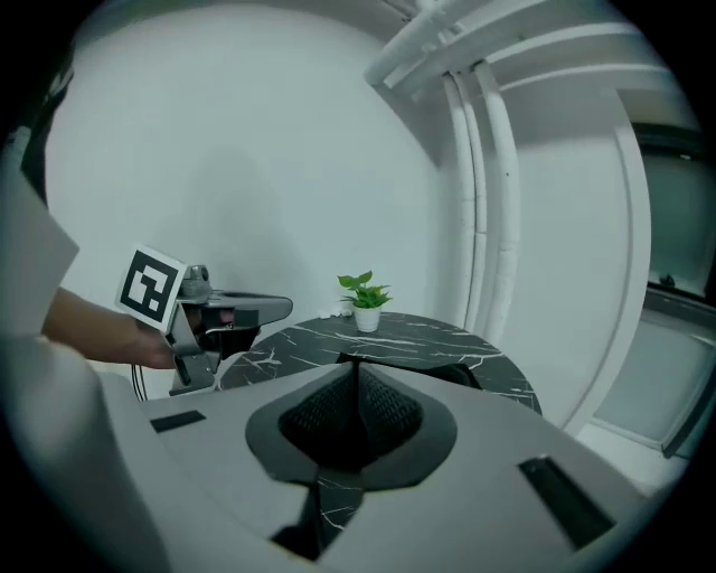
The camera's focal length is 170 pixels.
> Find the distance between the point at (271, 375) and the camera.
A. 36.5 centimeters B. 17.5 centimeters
A
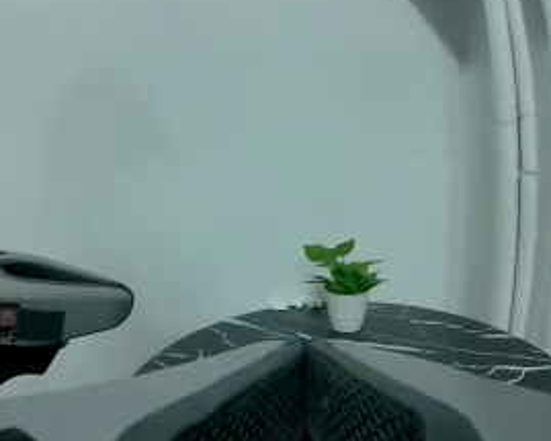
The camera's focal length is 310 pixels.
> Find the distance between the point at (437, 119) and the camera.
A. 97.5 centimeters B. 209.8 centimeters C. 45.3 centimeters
A
